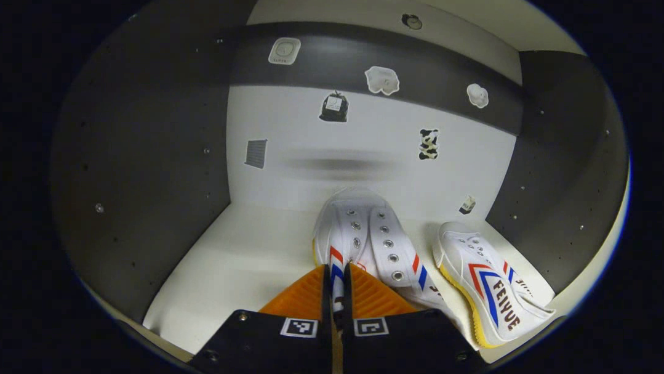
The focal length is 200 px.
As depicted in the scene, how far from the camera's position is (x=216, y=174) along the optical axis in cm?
23.4

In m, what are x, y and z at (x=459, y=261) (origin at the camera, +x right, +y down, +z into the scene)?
(0.133, 0.092, 0.162)

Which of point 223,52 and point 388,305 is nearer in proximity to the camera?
point 388,305

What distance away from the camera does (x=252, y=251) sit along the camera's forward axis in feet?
0.677

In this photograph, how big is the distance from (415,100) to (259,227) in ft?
0.925

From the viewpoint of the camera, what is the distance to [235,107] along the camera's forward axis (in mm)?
212

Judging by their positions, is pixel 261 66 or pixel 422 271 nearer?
pixel 422 271

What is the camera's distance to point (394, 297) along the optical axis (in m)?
0.089

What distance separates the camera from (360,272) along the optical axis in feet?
0.402

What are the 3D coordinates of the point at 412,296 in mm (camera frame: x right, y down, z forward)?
(52, 84, 104)

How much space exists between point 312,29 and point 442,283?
374 millimetres

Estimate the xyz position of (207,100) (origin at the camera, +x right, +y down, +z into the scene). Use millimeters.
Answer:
(-143, -109, 170)

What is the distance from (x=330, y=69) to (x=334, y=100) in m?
0.043

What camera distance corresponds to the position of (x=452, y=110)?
0.699ft

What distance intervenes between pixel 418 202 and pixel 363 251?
0.578 feet

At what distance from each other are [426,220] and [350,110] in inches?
9.37

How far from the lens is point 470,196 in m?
0.283

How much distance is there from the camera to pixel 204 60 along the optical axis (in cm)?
13.1

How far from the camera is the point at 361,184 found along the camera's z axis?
10.63 inches

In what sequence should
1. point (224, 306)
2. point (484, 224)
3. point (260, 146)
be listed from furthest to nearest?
1. point (484, 224)
2. point (260, 146)
3. point (224, 306)

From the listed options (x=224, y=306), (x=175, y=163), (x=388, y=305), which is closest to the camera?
(x=388, y=305)

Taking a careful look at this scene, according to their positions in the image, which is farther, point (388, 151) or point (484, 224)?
point (484, 224)

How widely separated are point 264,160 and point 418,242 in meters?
0.252
